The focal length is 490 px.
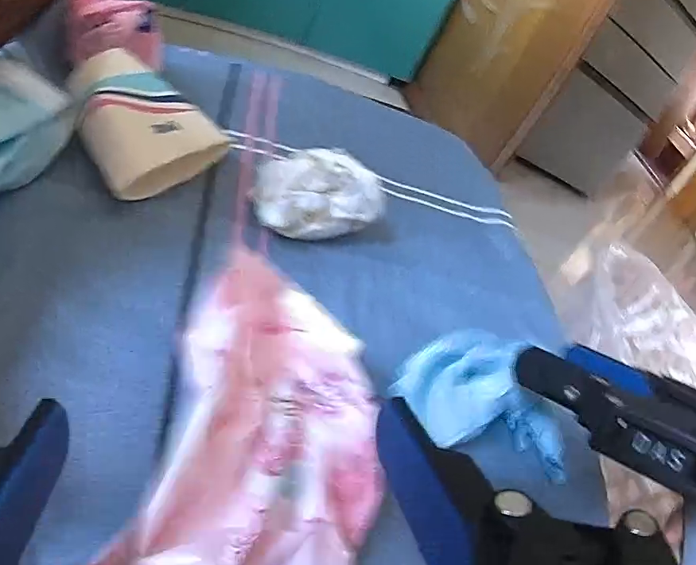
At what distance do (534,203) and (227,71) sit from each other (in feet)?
5.243

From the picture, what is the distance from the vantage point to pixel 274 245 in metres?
0.267

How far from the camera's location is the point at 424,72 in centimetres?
167.9

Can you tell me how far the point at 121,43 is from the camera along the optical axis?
0.261m

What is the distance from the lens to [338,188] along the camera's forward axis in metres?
0.269

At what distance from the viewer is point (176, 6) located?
4.420 ft

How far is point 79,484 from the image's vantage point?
14.2 centimetres

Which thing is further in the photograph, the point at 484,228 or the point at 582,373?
the point at 484,228

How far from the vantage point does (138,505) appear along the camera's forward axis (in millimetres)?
148

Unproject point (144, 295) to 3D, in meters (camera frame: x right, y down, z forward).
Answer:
(-0.093, 0.006, 0.209)

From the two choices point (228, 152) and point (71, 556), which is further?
point (228, 152)

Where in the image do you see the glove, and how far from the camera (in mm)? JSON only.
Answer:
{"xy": [463, 388], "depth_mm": 235}

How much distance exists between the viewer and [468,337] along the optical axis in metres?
0.285

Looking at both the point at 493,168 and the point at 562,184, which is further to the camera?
the point at 562,184

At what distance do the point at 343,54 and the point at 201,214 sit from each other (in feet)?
5.130

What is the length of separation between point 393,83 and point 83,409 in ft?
6.009

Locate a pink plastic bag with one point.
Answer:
(264, 451)

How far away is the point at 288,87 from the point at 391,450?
1.133ft

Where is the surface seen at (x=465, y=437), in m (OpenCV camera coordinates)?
(0.063, 0.077, 0.235)
